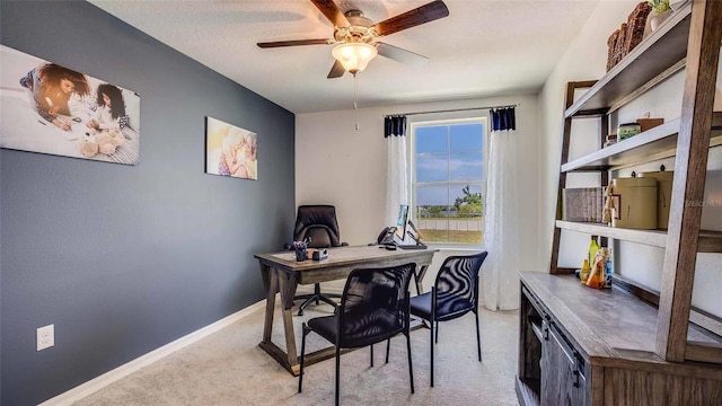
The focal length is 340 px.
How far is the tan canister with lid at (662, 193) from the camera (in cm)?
130.4
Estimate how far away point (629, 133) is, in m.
1.404
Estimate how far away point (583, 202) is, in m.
1.759
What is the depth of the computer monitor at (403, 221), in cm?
326.3
